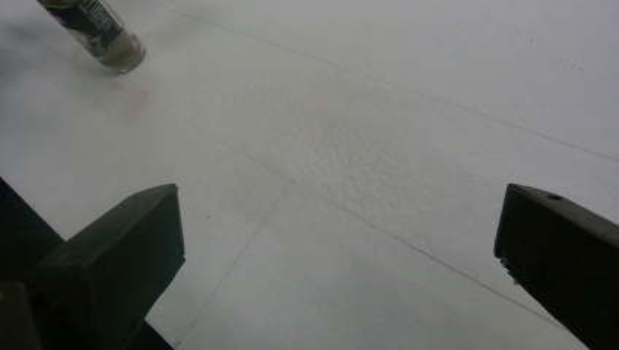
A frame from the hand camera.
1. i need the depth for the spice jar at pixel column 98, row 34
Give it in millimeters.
approximately 238 mm
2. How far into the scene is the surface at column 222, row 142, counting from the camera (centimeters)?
approximately 21.9 cm
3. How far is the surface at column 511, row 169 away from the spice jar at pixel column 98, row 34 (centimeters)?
approximately 29.7 cm
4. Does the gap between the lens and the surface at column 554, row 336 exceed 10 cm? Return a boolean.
true
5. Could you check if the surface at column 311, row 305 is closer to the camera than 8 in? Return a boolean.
true
